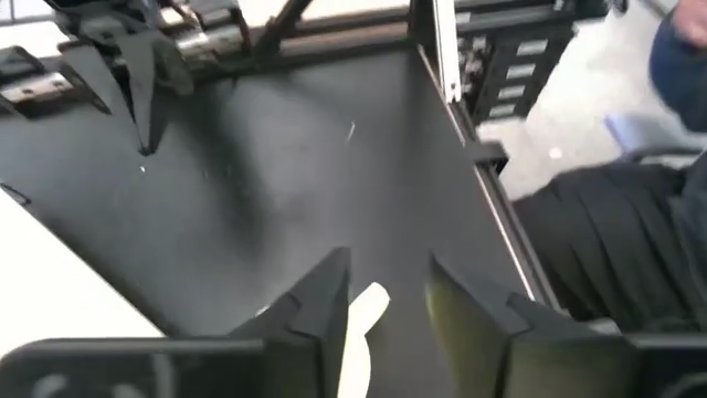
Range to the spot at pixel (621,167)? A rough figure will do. 62 cm.
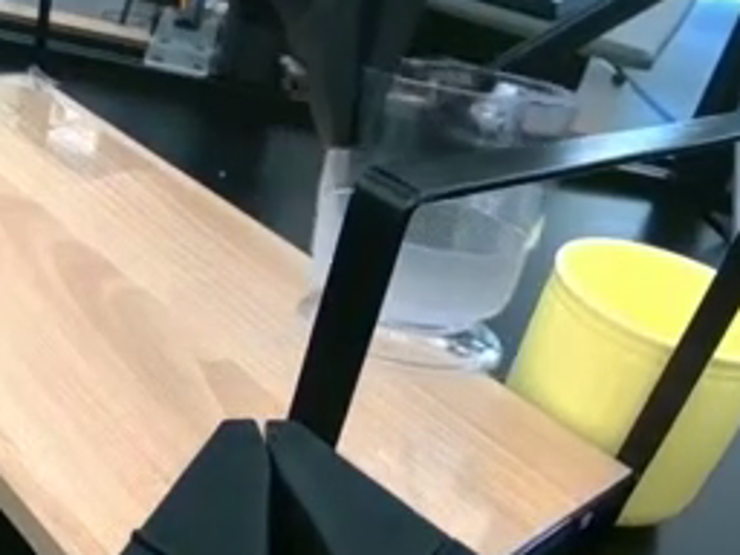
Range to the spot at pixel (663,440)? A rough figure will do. 37 cm.
